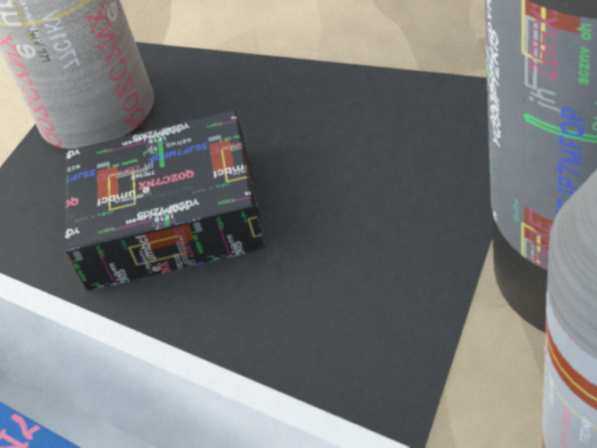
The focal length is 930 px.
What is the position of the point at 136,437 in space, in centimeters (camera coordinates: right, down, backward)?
(-6.4, 8.5, -37.2)

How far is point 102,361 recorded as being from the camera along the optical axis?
1.079 ft

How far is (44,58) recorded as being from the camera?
17.99 inches

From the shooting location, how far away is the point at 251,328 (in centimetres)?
40.4

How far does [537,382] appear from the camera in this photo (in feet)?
1.19

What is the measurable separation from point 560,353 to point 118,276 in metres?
0.23

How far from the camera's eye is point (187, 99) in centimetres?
52.3

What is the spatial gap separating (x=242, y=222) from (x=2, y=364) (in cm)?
11.9

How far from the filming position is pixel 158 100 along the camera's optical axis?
20.70 inches

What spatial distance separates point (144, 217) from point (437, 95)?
0.17 meters

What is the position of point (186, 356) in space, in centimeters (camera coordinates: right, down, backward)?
(-3.7, 4.3, -30.4)

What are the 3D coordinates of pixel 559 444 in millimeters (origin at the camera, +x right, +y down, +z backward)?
(82, 70, -293)

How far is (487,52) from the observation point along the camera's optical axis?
0.32 meters

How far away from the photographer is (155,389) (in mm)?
321

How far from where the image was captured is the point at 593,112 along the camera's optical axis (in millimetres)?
283

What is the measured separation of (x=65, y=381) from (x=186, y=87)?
0.21m
